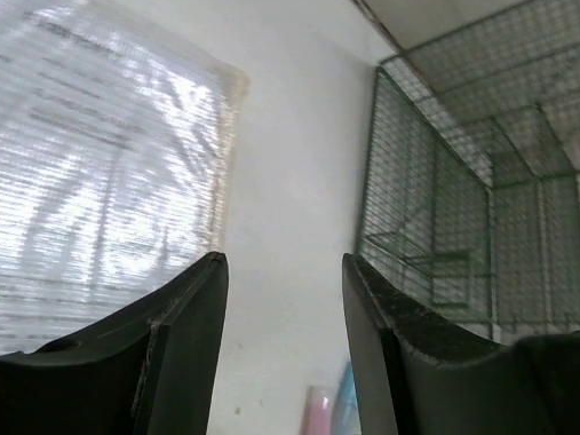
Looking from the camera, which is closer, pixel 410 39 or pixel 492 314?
pixel 410 39

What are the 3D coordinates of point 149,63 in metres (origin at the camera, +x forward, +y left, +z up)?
(0.328, 0.103, 0.113)

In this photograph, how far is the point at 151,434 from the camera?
0.250ft

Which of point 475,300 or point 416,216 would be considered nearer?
point 416,216

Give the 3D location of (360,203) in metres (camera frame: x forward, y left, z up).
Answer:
(0.508, -0.081, 0.016)

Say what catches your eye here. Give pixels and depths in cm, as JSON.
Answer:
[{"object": "sleeve", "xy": [70, 172], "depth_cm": 27.4}]

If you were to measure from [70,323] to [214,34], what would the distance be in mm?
256

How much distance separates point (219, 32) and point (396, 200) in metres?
0.299

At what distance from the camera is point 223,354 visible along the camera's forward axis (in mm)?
337

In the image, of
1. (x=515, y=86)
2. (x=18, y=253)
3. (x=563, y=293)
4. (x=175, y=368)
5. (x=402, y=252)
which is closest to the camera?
(x=175, y=368)

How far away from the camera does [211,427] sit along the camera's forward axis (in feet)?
1.047

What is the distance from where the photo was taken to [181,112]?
343 millimetres

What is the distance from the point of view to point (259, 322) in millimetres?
368

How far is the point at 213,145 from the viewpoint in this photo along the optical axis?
0.361 meters

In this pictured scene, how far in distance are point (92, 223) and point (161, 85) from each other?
0.390 ft

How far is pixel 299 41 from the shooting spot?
46.9cm

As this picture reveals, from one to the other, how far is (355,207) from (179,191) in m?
0.228

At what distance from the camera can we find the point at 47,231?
0.850 ft
